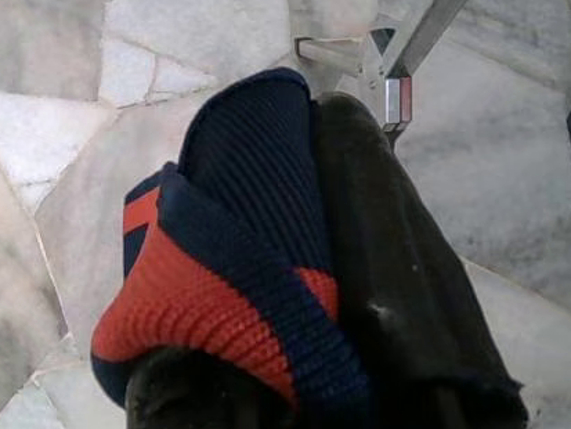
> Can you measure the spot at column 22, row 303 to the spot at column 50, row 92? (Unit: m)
It comes to 0.293 meters.
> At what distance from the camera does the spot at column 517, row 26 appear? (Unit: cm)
Its depth is about 83.2 centimeters.
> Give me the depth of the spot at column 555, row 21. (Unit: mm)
Somewhere near 835 millimeters.
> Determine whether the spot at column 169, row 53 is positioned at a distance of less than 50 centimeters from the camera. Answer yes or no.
No.
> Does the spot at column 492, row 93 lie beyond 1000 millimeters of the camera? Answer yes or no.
No.
